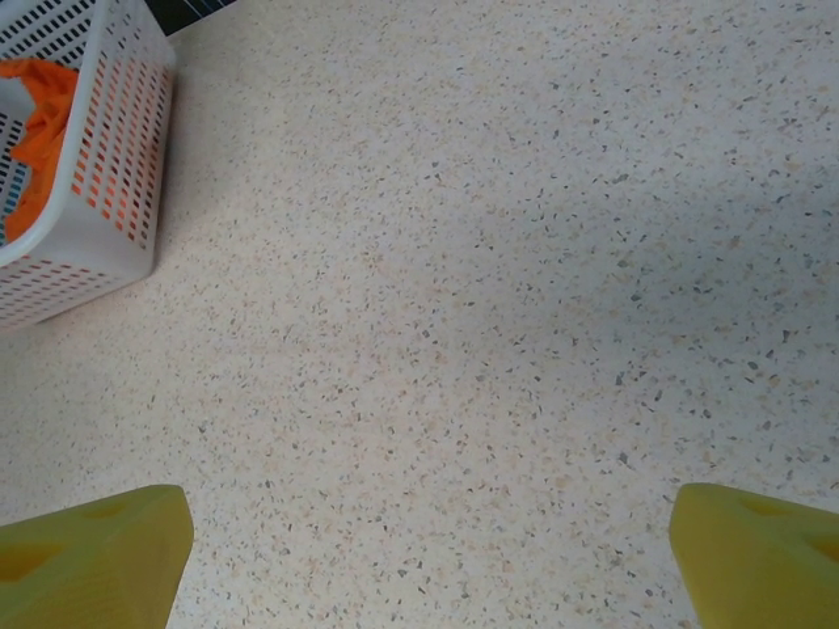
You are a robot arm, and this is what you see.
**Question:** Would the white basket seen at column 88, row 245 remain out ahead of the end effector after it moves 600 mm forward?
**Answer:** no

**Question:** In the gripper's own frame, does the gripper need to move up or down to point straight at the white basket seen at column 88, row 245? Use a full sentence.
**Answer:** In the gripper's own frame, the vertical direction toward the white basket seen at column 88, row 245 is down.

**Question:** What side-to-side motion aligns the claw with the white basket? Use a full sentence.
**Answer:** Seen from the wrist camera, the white basket is offset from the fingertips by 235 mm left.

